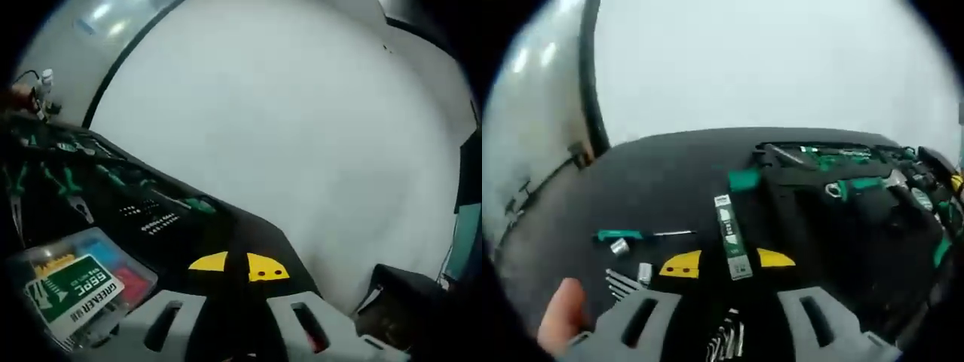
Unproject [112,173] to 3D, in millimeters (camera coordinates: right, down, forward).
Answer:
(-227, -13, 220)

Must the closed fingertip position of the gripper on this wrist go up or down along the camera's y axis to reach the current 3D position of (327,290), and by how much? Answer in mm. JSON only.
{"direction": "down", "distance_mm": 502}

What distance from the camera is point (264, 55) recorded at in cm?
55.5

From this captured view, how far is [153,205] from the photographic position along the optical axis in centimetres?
20.5

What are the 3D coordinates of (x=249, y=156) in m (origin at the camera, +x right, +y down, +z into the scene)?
(0.039, -0.089, 0.579)

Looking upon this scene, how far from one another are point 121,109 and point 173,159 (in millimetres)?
464

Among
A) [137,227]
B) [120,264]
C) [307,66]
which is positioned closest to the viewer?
[120,264]

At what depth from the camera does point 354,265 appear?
55.9cm

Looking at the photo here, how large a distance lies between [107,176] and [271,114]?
562 millimetres

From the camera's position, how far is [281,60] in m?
0.55

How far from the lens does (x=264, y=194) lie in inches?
22.86

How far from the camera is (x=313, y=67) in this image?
540 millimetres

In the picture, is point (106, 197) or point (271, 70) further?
point (271, 70)

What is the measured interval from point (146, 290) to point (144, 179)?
0.27 metres

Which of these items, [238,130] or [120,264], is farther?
[238,130]

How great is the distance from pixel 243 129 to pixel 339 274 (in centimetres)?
81.2

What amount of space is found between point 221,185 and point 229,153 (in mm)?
125

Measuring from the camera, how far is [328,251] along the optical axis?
1.869ft

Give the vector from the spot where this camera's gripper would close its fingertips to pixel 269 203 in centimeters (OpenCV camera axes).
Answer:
(10.0, 2.7, 45.3)

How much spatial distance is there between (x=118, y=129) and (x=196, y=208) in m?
0.71

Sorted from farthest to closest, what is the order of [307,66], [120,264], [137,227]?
[307,66] → [137,227] → [120,264]

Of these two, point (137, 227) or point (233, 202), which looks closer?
point (137, 227)

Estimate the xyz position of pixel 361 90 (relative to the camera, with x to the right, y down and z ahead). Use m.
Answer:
(0.611, -0.455, 0.522)

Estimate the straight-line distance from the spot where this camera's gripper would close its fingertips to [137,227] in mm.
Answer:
115

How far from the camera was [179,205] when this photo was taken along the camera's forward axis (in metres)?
0.25

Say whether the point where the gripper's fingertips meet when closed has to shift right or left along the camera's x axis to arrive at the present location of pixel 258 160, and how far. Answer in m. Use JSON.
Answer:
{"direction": "right", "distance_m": 0.058}

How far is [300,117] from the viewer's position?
55.9cm
